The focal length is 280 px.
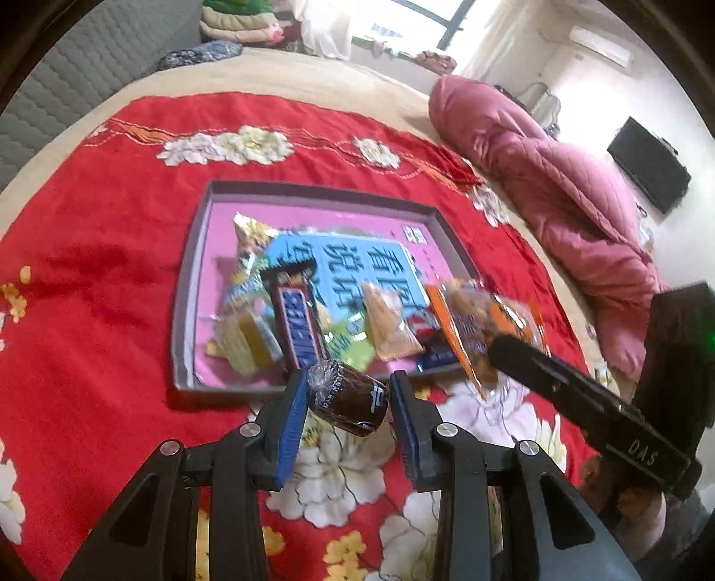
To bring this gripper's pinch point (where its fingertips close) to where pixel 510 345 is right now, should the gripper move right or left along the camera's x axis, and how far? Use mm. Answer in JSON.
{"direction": "right", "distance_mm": 77}

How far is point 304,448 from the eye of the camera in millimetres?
170

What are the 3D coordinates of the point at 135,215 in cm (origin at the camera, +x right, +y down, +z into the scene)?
(-22.5, -9.5, 21.0)

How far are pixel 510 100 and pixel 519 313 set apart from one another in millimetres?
848

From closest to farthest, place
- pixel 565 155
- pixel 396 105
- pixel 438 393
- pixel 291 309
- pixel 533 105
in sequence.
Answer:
pixel 291 309
pixel 438 393
pixel 565 155
pixel 396 105
pixel 533 105

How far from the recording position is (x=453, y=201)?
448 mm

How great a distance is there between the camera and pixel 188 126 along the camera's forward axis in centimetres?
33.1

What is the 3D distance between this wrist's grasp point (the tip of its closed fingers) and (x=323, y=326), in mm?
76

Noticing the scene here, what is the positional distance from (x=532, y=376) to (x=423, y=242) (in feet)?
0.886

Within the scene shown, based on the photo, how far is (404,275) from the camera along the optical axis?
300mm

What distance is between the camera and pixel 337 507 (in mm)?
148

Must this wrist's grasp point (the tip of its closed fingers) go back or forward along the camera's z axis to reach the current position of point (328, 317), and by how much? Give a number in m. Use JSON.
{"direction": "forward", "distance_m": 0.077}

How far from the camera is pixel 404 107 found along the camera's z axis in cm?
82.1

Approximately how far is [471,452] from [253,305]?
0.516 ft

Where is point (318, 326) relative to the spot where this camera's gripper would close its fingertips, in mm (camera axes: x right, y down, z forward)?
(-22, -21, 50)

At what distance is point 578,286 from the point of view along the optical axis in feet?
1.738

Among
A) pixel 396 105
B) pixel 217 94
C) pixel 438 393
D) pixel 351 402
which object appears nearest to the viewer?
pixel 351 402

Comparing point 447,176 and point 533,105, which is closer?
point 447,176

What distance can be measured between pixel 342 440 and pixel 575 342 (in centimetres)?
46.4

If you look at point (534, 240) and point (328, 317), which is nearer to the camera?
point (328, 317)

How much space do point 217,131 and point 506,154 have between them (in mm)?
716

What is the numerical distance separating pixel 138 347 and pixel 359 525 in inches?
8.01

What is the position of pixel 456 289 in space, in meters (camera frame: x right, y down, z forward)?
(0.059, -0.009, 0.147)

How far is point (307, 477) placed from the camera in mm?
158

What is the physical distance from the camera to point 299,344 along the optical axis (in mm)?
174

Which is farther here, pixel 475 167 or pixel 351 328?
pixel 475 167

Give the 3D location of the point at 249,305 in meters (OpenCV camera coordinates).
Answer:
(-0.069, -0.001, 0.178)
